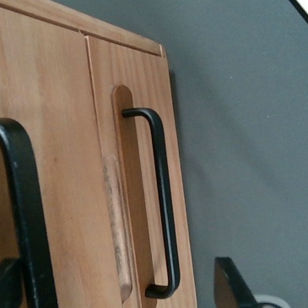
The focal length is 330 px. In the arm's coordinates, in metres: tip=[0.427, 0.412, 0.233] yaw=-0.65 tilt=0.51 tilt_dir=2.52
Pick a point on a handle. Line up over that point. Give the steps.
Handle: at (30, 227)
Spot straight below the gripper: (236, 168)
Offset right in the picture ≈ -0.025 m
Offset up in the picture ≈ 0.023 m, after correcting for the viewing angle (in raw pixels, the point is below the landing spot)
Picture right, in the arm's axes = (cos(yaw), sin(yaw)) = (cos(-0.65), sin(-0.65)) = (0.796, -0.605)
Picture up, in the arm's axes = (-sin(yaw), cos(yaw)) = (0.605, 0.796)
Move = offset right · picture right + offset up · picture up = -0.025 · (0.796, -0.605) + 0.023 · (0.605, 0.796) = (-0.006, 0.033) m
Target = tip + move = (0.427, 0.412) + (-0.006, 0.033) = (0.421, 0.445) m
Distance to move = √((-0.006)² + 0.033²) = 0.034 m
Already lined up (within 0.02 m)? 0.034 ≥ 0.02, so no
